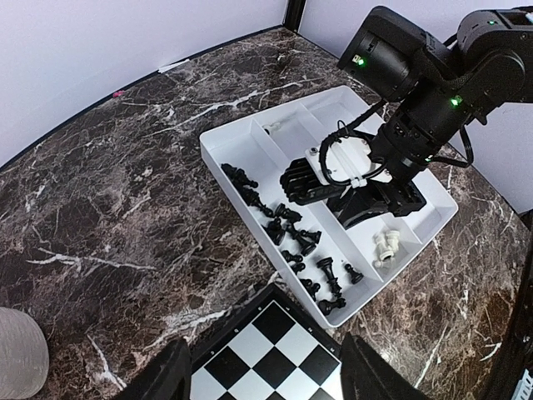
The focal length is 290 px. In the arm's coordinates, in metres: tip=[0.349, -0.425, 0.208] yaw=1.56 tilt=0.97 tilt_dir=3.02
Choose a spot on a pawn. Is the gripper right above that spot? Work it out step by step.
Pawn: at (326, 306)
Where the gripper would land: (236, 354)
Offset right in the picture ≈ 0.093 m
Offset up in the picture ≈ 0.048 m
Picture right, in the arm's axes = (cos(yaw), sin(yaw)) = (cos(1.56), sin(1.56)) = (0.011, 1.000)
Picture up, in the arm's axes = (-sin(yaw), cos(yaw)) = (-1.000, 0.011)
Move = offset right × picture right + offset up × picture up = 0.093 × (0.011, 1.000) + 0.048 × (-1.000, 0.011) = (-0.047, 0.094) m
New position = tip + move = (0.349, -0.425) + (-0.047, 0.094) = (0.302, -0.331) m
Length of the move = √((-0.047)² + 0.094²) = 0.105 m
Lined up (within 0.02 m)? 0.105 ≥ 0.02, so no
